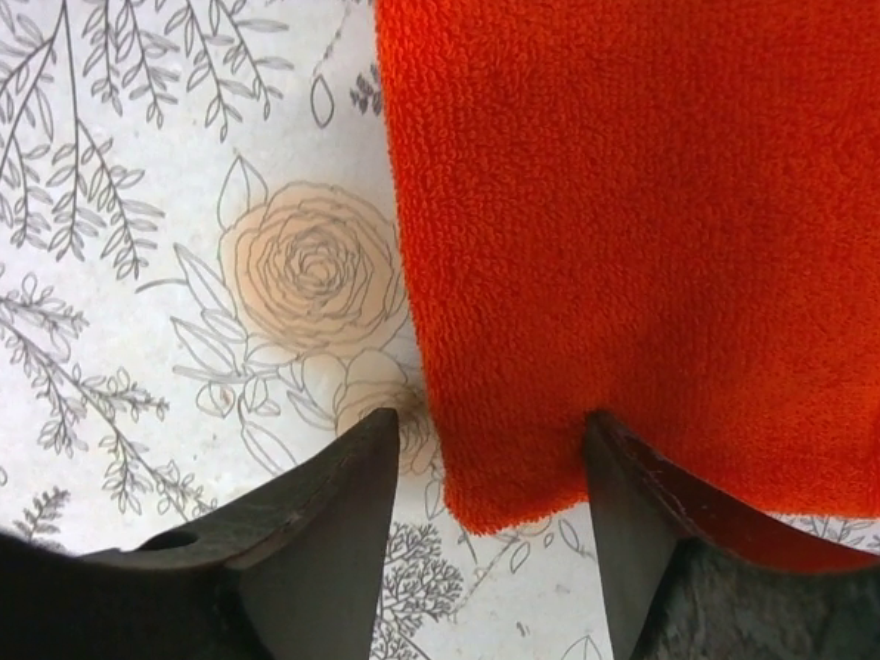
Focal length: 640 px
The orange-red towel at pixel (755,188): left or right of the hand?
Right
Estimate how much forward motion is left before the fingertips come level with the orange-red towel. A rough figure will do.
18 millimeters
